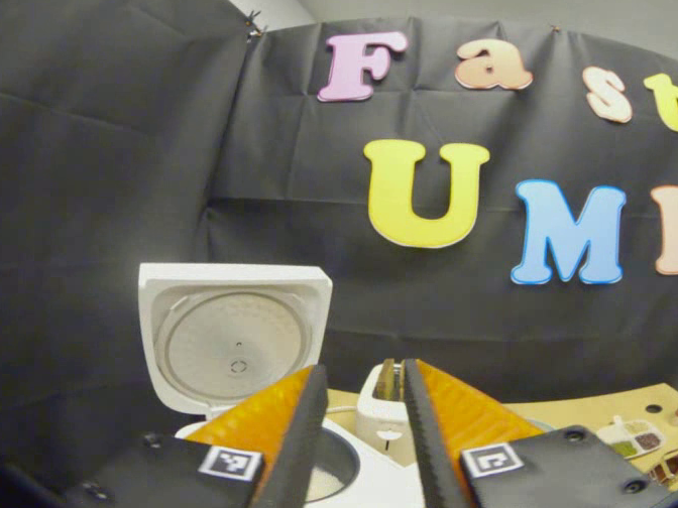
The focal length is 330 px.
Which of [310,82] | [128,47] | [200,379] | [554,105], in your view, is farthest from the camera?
[310,82]

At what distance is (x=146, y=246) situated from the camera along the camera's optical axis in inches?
33.36

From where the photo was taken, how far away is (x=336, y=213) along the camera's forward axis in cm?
93.7

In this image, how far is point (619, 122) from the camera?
0.663 m

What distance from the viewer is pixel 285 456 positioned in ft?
0.267

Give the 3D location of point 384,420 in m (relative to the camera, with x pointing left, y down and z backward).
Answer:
(-0.070, 0.316, -0.465)

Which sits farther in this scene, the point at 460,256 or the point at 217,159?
the point at 217,159

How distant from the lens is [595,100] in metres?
0.692

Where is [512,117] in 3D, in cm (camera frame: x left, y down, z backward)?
(-52.1, -46.1, -78.9)

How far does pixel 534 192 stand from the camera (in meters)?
0.768

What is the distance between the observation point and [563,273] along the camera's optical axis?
731 mm

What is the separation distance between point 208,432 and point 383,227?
0.823 meters

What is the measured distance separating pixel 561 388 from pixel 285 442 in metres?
0.985

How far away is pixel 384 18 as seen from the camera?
932 millimetres

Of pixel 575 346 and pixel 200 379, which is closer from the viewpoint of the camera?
pixel 200 379

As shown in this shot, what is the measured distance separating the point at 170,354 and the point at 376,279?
2.036 ft

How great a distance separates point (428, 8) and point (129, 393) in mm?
3505

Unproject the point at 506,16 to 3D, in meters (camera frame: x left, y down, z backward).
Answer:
(-1.384, -2.227, -1.697)

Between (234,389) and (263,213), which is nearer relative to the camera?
(234,389)

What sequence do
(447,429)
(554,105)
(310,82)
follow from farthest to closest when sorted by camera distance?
1. (310,82)
2. (554,105)
3. (447,429)

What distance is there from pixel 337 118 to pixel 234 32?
27.96 inches

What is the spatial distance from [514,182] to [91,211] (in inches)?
45.67

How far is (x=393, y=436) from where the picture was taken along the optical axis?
453 mm
